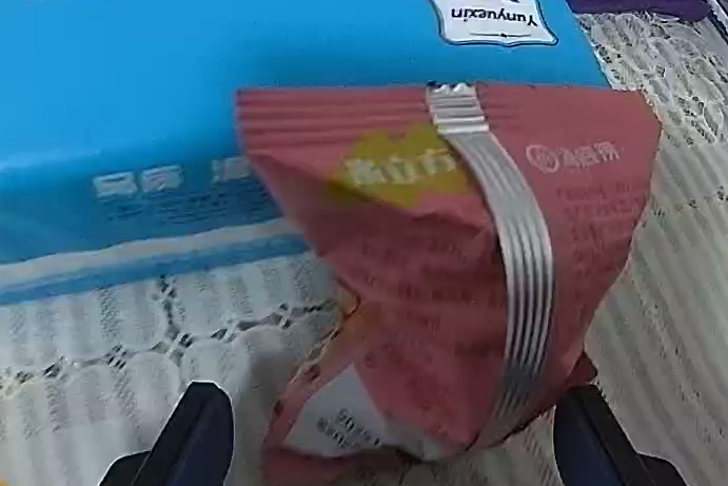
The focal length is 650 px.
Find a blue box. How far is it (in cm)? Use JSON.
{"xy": [62, 52], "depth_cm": 10.1}
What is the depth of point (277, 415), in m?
0.13
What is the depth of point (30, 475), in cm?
11.8
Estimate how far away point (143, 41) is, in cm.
10.5
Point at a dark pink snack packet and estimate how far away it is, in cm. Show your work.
Pixel: (436, 362)
Endpoints: (446, 89), (473, 447)
Size in the image = √((473 − 446)² + (447 − 89)²) = 359 px
Actual size ≈ 5.9 cm
Distance = focal length × actual size ÷ size in the image = 650 × 5.9 ÷ 359 = 10.7 cm
